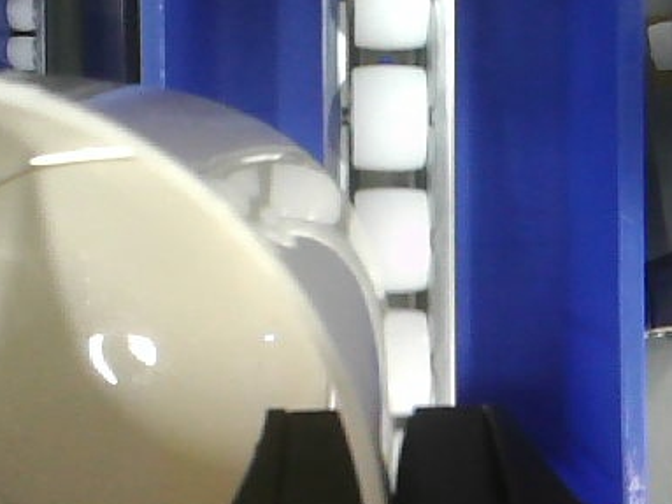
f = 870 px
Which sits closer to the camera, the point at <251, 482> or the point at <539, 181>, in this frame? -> The point at <251, 482>
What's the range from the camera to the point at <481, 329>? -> ~74.1 cm
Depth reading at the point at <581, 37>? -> ~67.5 cm
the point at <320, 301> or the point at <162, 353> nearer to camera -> The point at <320, 301>
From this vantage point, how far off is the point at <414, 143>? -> ~24.6 cm
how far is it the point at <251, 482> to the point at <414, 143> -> ~16.4 cm
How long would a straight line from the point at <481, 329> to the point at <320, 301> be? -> ~65.6 cm
